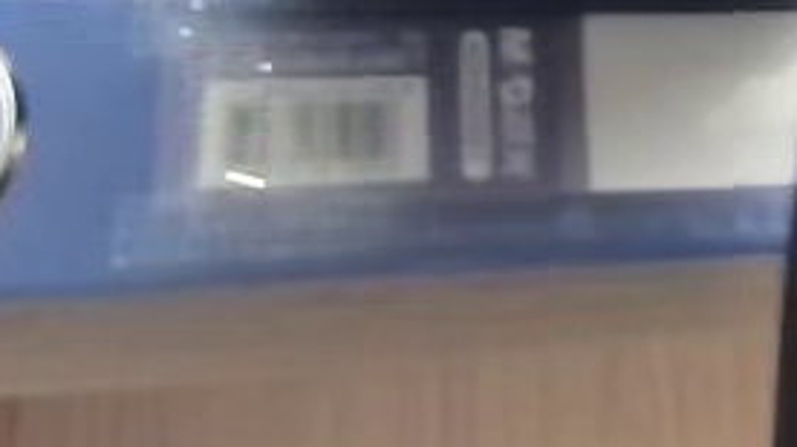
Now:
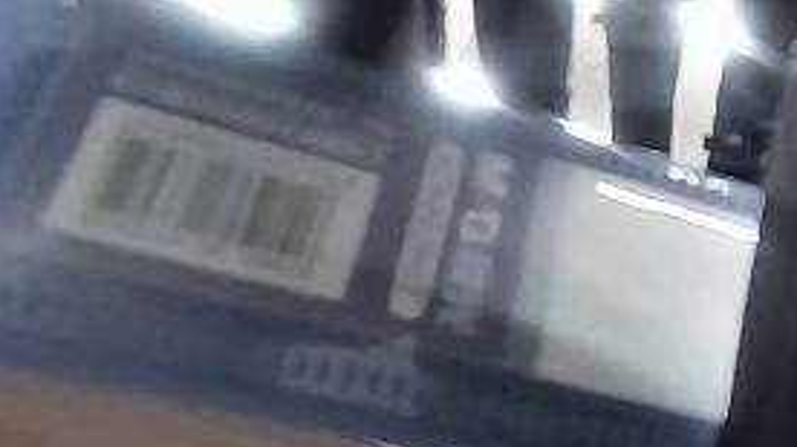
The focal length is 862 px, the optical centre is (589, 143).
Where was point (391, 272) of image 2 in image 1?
moved
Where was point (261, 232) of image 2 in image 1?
moved
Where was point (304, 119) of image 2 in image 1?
moved
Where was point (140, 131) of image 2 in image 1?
moved
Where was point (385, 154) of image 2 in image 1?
moved
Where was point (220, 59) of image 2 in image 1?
moved
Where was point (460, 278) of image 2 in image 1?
moved
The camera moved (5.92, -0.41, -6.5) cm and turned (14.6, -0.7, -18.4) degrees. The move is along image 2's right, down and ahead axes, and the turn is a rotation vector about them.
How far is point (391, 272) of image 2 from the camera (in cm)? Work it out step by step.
Match in image 1: it moved, so can't triangulate
Depth ≈ 8.4 cm
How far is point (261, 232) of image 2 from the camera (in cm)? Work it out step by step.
Match in image 1: it moved, so can't triangulate
Depth ≈ 8.1 cm
